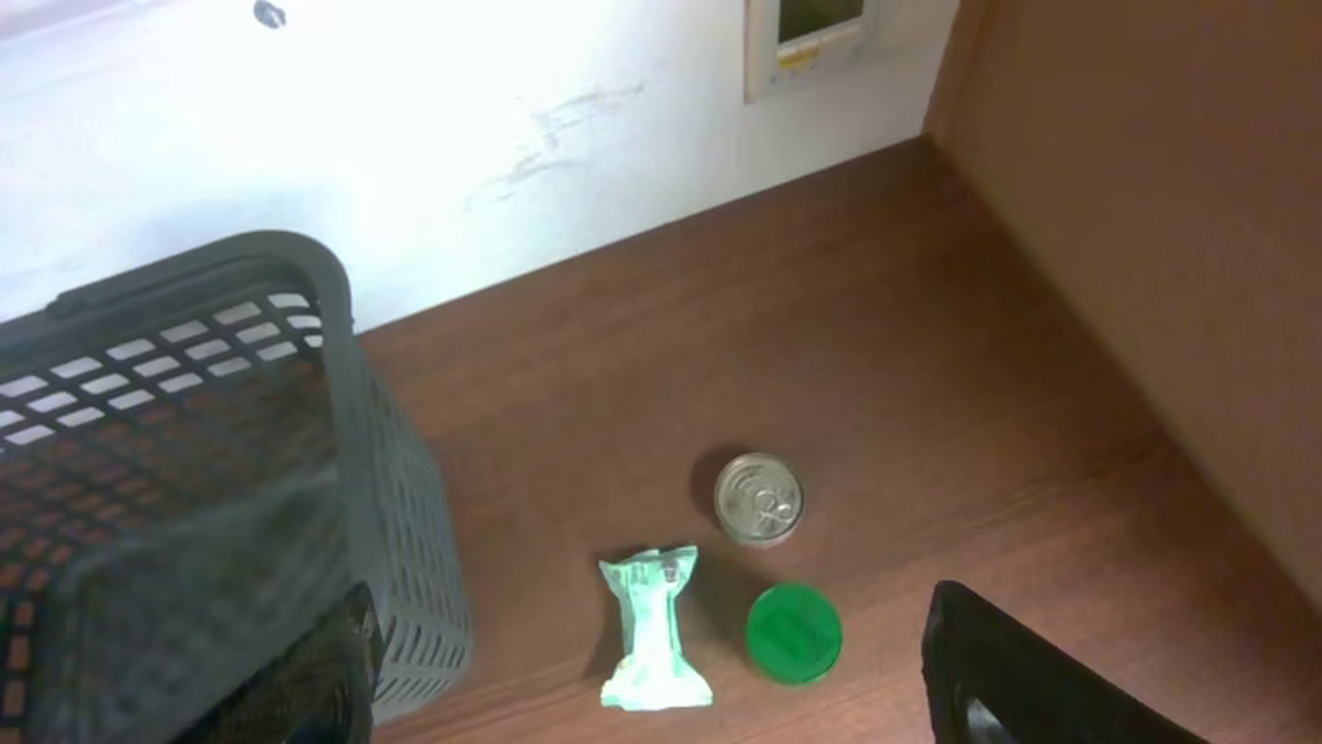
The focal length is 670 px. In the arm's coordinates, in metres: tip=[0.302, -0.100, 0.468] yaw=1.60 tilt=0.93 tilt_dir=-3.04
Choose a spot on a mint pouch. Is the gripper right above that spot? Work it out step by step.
Mint pouch: at (653, 683)
Where the gripper would land: (711, 713)
Gap right in the image ≈ -0.042 m
Gap up in the image ≈ 0.019 m
Image right, in the arm's axes = (cos(yaw), sin(yaw)) = (cos(1.60), sin(1.60)) = (-0.029, 1.000)
Image up, in the arm's axes = (-sin(yaw), cos(yaw)) = (-1.000, -0.029)
Move = gap right × image right + gap up × image up = -0.042 × (-0.029, 1.000) + 0.019 × (-1.000, -0.029) = (-0.018, -0.043) m
Target = tip + move = (0.302, -0.100) + (-0.018, -0.043) = (0.284, -0.143) m
Distance to move = √((-0.018)² + (-0.043)²) = 0.047 m
Lined up (within 0.02 m)? 0.047 ≥ 0.02, so no
